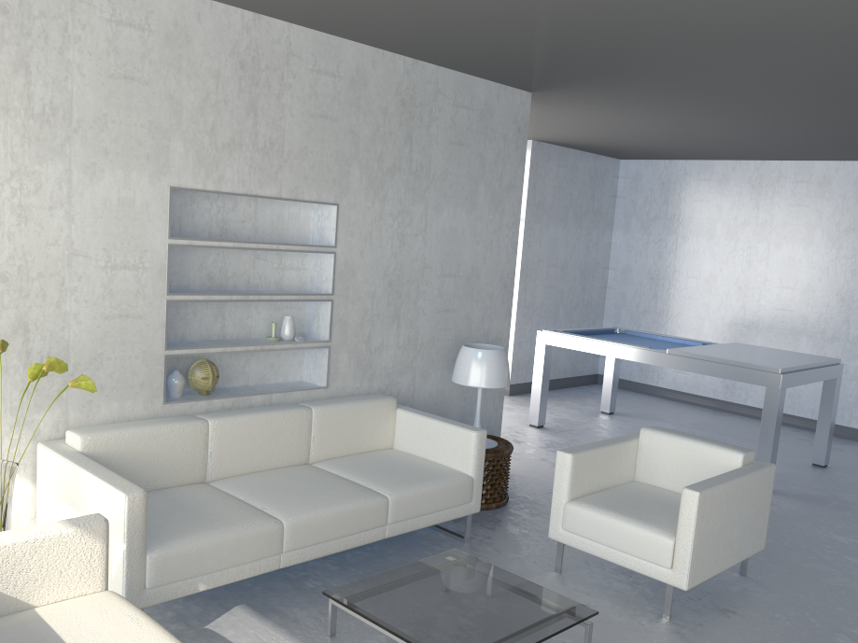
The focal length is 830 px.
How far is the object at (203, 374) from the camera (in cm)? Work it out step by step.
Opposite edges: (203, 358), (203, 395)
True size ≈ 17.9 cm
Size in pixels = 395 − 358 = 37 px
Depth = focal length × true size ÷ size in pixels = 830 × 17.9 ÷ 37 = 401.5 cm
